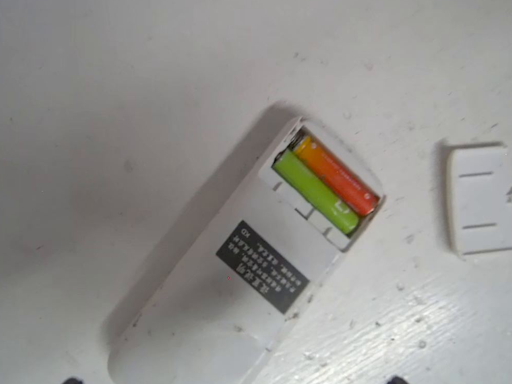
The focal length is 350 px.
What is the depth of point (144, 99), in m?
0.156
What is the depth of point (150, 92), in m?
0.156
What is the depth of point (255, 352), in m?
0.146
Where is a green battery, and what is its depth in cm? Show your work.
Pixel: (291, 167)
Edge pixels: (278, 156), (354, 228)
Span in pixels = sqrt((354 - 278)^2 + (228 - 156)^2) = 105 px
Actual span: about 4.3 cm
Distance from the camera = focal length * actual span / span in pixels = 350 * 4.3 / 105 = 14.3 cm
